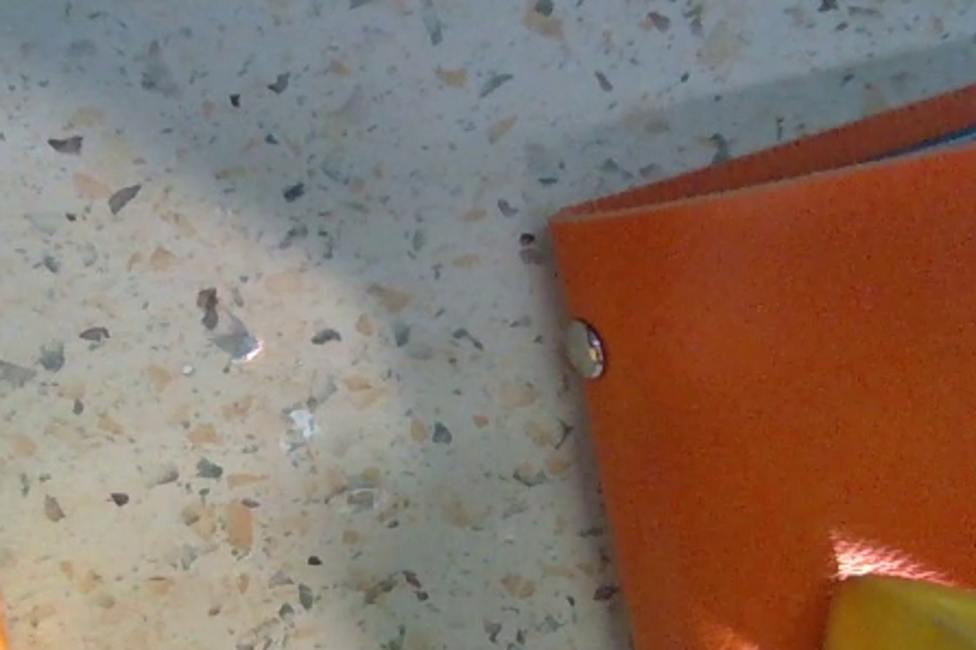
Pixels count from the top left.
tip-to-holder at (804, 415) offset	4.0 cm right, then 2.4 cm up, then 0.4 cm forward
